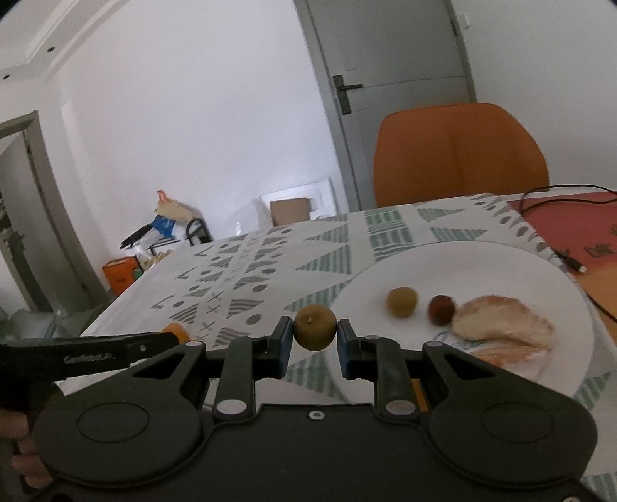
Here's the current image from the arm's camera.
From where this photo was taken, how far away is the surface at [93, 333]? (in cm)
Approximately 35.0 cm

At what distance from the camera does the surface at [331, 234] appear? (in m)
Approximately 0.440 m

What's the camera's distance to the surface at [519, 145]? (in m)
Approximately 0.560 m

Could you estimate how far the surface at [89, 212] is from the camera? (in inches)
Approximately 79.8 in

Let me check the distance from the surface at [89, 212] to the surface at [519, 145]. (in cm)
Approximately 301.3 cm

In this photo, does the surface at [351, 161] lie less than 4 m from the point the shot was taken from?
Yes

